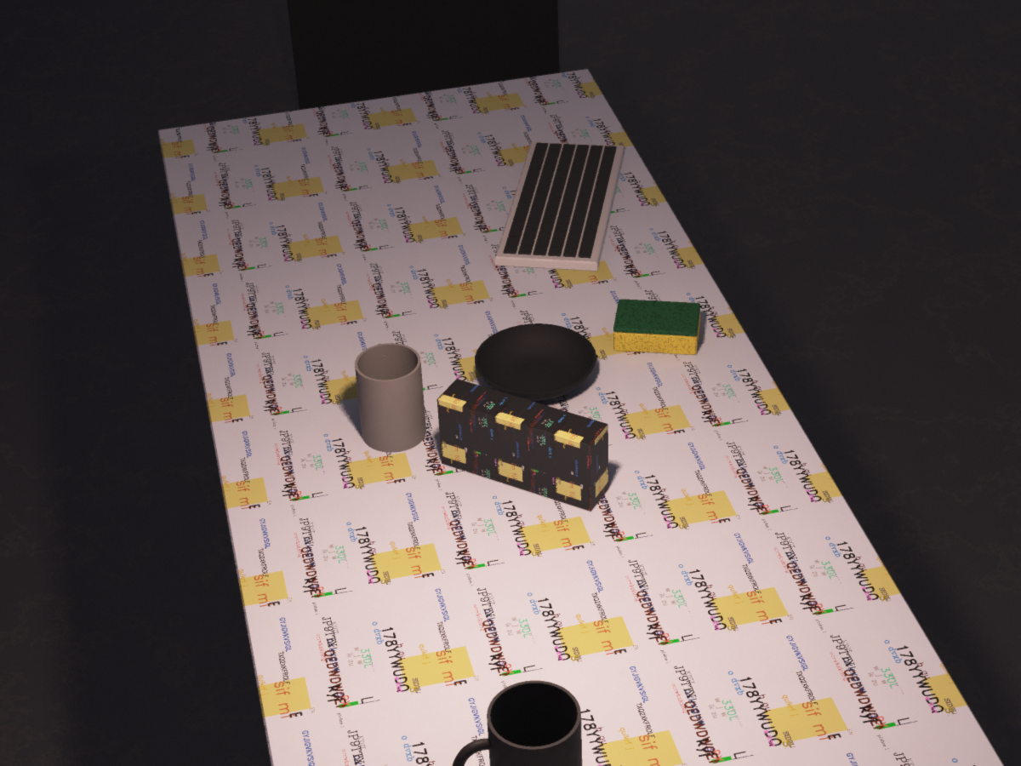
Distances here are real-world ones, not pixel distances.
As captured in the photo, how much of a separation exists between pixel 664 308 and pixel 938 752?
2.337 ft

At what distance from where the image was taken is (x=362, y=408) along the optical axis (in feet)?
6.880

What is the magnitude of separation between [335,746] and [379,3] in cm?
257.1

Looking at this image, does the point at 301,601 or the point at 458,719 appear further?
the point at 301,601

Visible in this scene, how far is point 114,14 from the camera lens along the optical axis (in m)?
4.798

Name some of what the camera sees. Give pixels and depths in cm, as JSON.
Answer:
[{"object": "keyboard", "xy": [561, 207], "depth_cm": 249.1}, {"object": "box", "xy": [524, 443], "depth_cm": 201.1}]

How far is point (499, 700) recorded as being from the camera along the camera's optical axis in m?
1.657

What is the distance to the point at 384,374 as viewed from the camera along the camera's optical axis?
2134 mm

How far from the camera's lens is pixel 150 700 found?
2851 mm

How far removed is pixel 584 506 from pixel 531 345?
29.3cm

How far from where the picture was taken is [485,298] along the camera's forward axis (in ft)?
7.726

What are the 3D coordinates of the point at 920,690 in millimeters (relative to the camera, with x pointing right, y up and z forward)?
(384, -289, 1791)

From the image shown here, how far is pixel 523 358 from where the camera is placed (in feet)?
7.348

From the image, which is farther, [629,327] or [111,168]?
[111,168]

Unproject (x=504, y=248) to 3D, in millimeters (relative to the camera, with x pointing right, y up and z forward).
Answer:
(-7, 169, 2414)

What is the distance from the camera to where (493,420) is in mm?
2016

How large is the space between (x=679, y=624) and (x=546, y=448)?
245 millimetres

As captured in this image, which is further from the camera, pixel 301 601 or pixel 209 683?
pixel 209 683
